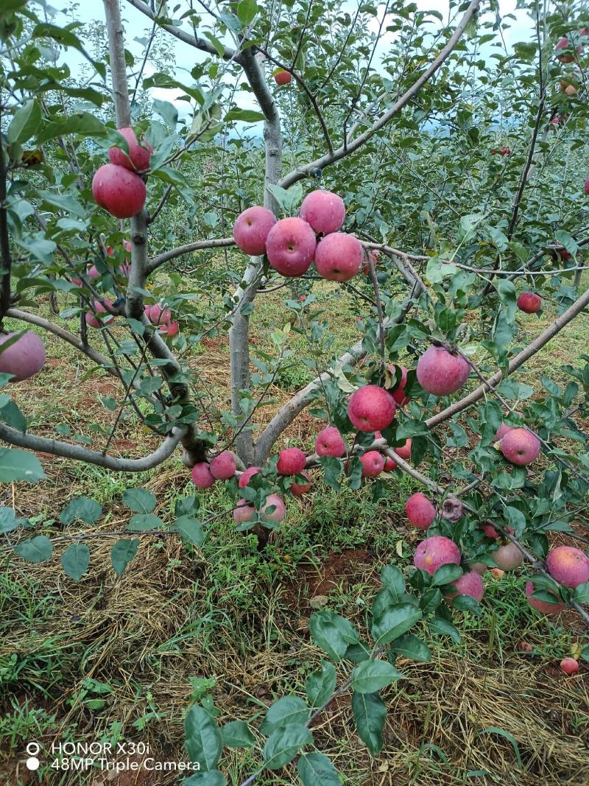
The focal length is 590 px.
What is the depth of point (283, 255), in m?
0.782
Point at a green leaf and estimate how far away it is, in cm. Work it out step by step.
Pixel: (369, 719)
Endpoints: (365, 693), (375, 754)
Apparent size = sqrt((375 - 365)^2 + (754 - 693)^2) = 62 px
Actual size ≈ 7.2 cm
Distance = focal length * actual size / apparent size = 590 * 7.2 / 62 = 68.5 cm
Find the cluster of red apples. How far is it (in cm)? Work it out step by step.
Pixel: (302, 239)
Endpoints: (233, 227), (364, 250)
Apparent size = sqrt((364 - 233)^2 + (250 - 227)^2) = 133 px
Actual size ≈ 17.7 cm
Distance = focal length * actual size / apparent size = 590 * 17.7 / 133 = 78.5 cm
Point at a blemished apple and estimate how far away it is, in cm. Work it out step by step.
Pixel: (291, 247)
Endpoints: (289, 277), (292, 216)
Apparent size = sqrt((292 - 289)^2 + (277 - 216)^2) = 61 px
Actual size ≈ 8.0 cm
Distance = focal length * actual size / apparent size = 590 * 8.0 / 61 = 77.4 cm
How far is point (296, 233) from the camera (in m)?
0.776
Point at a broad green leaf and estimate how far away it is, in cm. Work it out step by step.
Pixel: (202, 738)
Endpoints: (195, 704), (210, 770)
Apparent size = sqrt((210 - 195)^2 + (770 - 704)^2) = 68 px
Actual size ≈ 7.1 cm
Distance = focal length * actual size / apparent size = 590 * 7.1 / 68 = 61.6 cm
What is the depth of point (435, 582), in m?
0.837
